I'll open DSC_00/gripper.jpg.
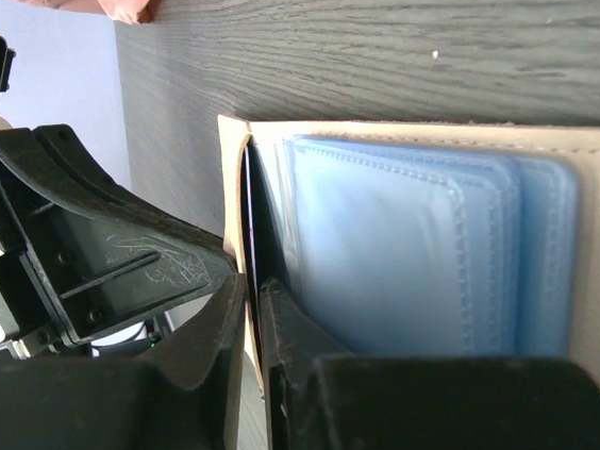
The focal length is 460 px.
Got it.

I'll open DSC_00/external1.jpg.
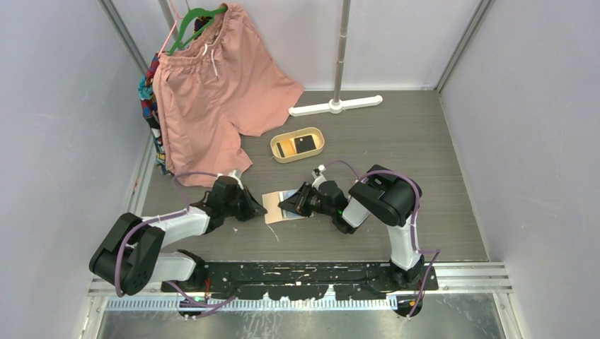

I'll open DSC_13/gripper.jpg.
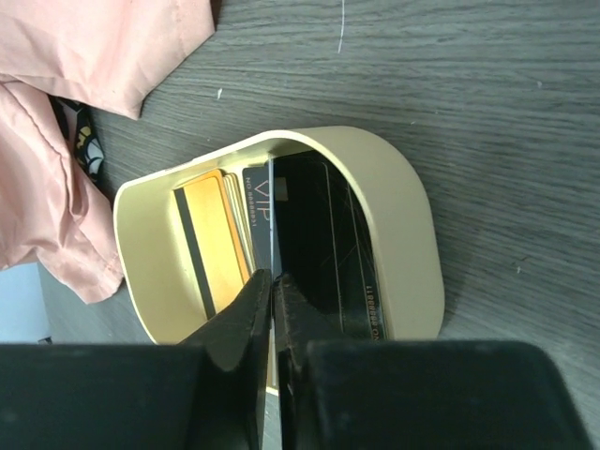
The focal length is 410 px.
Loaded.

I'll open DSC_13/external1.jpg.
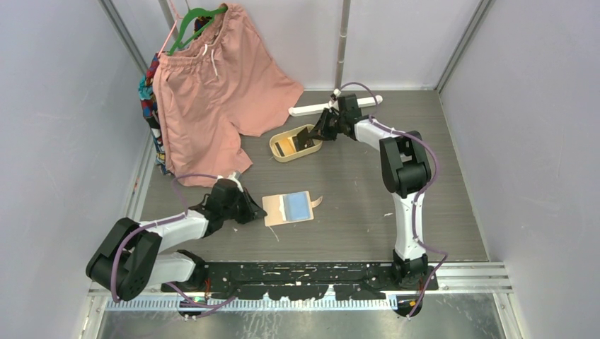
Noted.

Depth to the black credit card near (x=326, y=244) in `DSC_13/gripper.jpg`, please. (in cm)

roughly 15.7 centimetres

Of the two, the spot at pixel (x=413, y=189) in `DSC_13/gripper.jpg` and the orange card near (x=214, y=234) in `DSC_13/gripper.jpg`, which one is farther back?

the orange card near (x=214, y=234) in `DSC_13/gripper.jpg`

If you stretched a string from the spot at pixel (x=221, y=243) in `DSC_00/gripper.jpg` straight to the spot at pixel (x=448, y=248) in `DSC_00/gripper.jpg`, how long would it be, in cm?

roughly 12.1 centimetres

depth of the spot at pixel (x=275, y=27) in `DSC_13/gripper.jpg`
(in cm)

roughly 17.7 centimetres

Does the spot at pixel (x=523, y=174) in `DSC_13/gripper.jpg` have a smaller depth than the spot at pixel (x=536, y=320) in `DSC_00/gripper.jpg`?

nope

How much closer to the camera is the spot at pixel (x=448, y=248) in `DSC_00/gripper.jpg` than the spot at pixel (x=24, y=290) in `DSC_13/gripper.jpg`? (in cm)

57.8 centimetres

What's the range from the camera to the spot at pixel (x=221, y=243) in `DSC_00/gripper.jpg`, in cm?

roughly 19.2 centimetres

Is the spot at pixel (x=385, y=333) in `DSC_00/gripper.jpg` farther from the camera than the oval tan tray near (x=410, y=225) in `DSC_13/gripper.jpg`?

nope

